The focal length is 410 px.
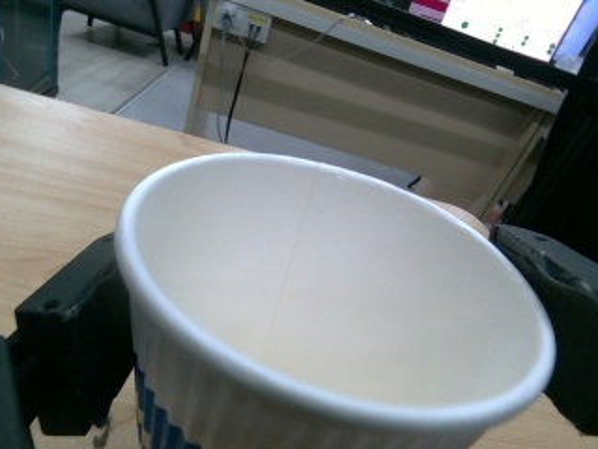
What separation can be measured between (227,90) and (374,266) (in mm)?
1336

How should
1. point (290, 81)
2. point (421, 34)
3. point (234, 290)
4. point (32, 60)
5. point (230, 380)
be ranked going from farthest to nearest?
1. point (32, 60)
2. point (290, 81)
3. point (421, 34)
4. point (234, 290)
5. point (230, 380)

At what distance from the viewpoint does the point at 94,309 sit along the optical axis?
65 mm

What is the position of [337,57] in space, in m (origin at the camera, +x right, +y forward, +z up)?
(0.121, 1.295, 0.533)

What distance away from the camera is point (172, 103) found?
228.1cm

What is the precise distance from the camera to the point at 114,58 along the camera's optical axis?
2.655m

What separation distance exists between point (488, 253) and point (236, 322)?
0.194 feet

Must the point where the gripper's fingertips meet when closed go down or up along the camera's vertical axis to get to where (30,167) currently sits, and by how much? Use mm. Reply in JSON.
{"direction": "up", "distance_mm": 39}

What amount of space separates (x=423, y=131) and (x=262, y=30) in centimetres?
63.8

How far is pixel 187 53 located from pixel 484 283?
3599mm

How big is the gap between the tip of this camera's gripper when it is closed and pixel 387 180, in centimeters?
234.7

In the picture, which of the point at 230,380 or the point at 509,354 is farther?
the point at 509,354

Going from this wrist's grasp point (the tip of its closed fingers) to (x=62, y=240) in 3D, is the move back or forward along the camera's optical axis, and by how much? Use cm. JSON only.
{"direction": "forward", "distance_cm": 7.4}

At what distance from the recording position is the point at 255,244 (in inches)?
3.85

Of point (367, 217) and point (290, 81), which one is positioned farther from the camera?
point (290, 81)

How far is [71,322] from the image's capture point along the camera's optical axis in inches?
2.36

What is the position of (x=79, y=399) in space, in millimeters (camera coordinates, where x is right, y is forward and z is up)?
(-35, 64, -28)

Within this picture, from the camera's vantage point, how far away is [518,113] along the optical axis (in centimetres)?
141.1

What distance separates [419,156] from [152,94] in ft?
5.279

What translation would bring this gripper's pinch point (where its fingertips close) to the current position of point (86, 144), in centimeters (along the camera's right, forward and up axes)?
(-14.8, 15.5, 6.0)

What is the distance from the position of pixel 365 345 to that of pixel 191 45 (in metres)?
3.641

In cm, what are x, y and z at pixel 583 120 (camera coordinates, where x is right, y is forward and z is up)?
(76.4, 110.9, 27.9)

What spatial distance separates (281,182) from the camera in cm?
9.7

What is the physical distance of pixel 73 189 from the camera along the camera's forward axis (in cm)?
22.2

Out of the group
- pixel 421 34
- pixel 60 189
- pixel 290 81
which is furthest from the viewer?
pixel 290 81

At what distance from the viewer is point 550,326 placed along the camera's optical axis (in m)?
0.068
